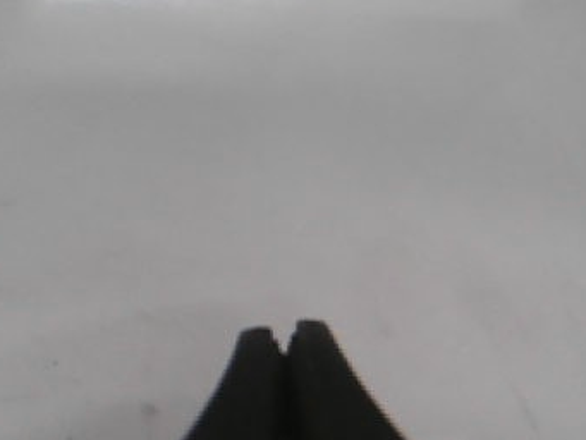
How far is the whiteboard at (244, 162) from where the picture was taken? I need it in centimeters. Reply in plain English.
It's about 16 centimetres away.
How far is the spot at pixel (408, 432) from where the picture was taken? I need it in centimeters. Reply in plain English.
It's about 15 centimetres away.
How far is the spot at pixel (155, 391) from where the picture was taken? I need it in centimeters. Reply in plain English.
It's about 16 centimetres away.
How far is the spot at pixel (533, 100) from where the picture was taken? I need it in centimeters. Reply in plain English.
It's about 16 centimetres away.
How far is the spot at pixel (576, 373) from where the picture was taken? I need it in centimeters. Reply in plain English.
It's about 15 centimetres away.
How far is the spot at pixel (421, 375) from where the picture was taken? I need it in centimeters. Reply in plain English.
It's about 15 centimetres away.
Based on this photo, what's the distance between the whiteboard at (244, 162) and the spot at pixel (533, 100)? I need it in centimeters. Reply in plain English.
6 centimetres
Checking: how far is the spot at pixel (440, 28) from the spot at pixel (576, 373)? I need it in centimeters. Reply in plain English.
Roughly 7 centimetres.
